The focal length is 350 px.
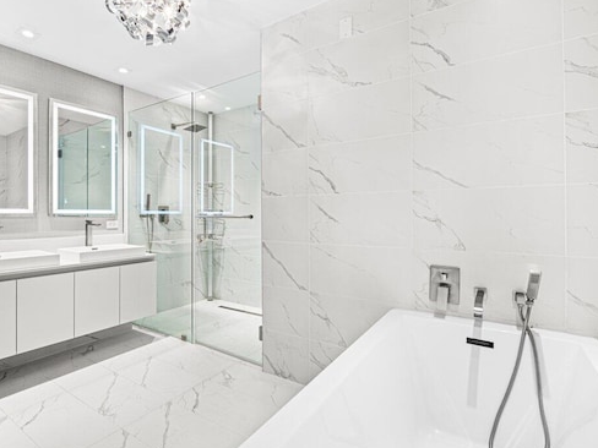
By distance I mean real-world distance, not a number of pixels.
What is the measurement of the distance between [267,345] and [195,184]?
1.53 meters

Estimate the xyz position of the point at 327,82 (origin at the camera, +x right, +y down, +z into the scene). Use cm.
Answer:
(17, -88, 217)

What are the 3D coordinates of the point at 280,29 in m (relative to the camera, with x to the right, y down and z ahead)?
(-0.14, -1.32, 2.36)

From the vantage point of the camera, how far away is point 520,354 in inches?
61.0

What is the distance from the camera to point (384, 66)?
6.51 feet

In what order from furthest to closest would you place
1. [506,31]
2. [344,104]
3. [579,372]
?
[344,104] → [506,31] → [579,372]

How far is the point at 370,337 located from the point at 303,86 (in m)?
1.60

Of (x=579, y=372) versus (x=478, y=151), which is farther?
(x=478, y=151)

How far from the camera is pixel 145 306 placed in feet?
9.99

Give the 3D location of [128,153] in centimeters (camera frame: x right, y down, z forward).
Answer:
(-176, -72, 341)

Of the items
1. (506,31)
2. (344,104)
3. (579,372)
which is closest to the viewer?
(579,372)

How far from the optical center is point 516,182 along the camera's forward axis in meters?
1.69

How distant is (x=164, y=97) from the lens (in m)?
3.73

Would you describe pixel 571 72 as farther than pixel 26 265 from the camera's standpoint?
No

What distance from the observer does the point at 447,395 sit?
168 cm

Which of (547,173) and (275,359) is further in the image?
(275,359)

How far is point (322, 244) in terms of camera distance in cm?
220

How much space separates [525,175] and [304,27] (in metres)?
1.56

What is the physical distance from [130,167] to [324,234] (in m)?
2.33

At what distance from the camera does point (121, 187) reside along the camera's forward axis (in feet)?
11.1

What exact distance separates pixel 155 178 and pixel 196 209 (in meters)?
0.65

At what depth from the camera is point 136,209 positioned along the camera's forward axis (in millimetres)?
3405

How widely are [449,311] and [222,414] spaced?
1380 millimetres
